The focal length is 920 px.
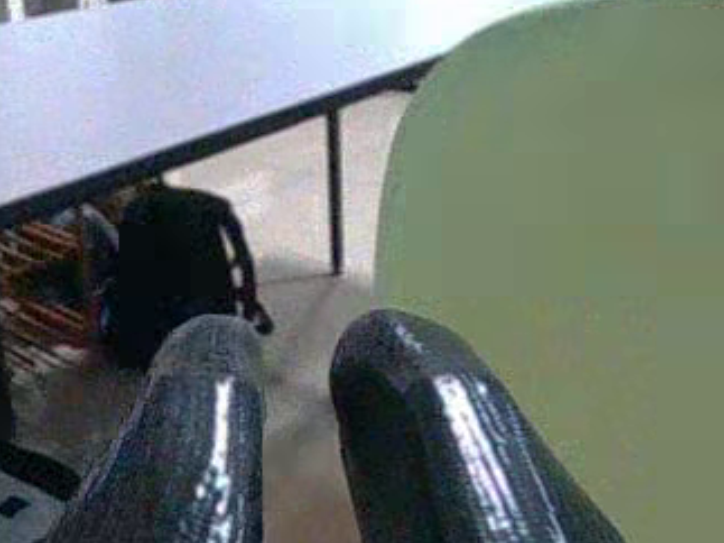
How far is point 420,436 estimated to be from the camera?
0.074m

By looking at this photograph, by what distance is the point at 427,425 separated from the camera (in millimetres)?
74

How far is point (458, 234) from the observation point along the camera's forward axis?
315 mm

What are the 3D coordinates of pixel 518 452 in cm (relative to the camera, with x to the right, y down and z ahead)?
(1.2, 1.4, 7.3)

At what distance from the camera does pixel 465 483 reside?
6.9cm

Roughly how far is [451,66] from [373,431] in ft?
0.840

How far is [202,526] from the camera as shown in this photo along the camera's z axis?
0.214 feet

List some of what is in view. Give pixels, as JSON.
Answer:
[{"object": "black backpack", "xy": [169, 261]}]

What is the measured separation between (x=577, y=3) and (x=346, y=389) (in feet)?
0.849

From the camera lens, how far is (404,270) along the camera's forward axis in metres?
0.319

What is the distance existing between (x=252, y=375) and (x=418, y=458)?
0.023 m

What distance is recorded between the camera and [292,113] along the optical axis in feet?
2.505

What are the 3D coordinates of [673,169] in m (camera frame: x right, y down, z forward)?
(0.097, -0.032, 0.305)

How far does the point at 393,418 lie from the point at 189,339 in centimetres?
2.6

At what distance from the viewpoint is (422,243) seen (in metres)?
0.318
